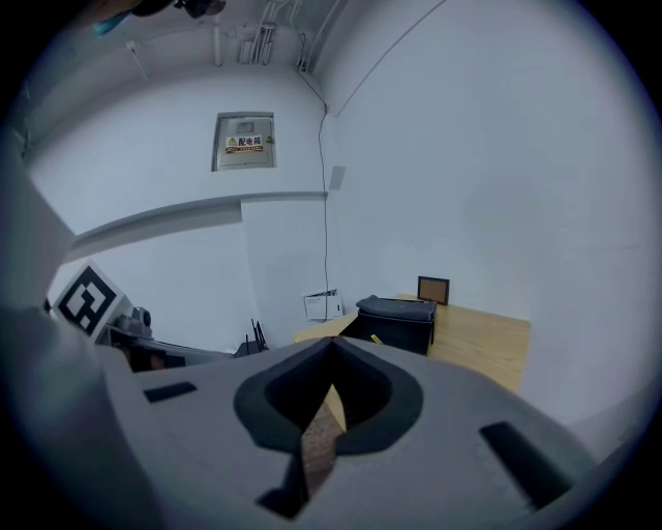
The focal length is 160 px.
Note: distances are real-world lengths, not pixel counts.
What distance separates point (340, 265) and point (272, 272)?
0.54 metres

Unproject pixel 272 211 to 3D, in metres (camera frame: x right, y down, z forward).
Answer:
(-0.420, -0.356, 1.050)

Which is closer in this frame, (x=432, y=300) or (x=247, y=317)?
(x=432, y=300)

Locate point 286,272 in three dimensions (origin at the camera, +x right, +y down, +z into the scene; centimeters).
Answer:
(-33.0, 8.3, 110.9)

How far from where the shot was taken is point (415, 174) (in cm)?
59.6

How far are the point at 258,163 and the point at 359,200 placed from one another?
794 mm

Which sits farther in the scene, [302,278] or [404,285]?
[302,278]

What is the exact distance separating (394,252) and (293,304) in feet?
2.65

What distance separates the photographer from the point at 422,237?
635 mm

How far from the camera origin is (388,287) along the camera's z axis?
0.88m

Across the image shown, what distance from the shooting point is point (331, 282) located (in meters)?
1.26

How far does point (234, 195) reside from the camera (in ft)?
2.93

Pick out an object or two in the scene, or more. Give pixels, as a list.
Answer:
- yellow fleck (374, 339)

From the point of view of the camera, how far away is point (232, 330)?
1024 millimetres

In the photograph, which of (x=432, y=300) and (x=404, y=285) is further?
(x=404, y=285)

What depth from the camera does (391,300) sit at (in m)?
0.54

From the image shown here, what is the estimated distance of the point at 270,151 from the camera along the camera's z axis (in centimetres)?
100.4

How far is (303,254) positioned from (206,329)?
0.96 meters
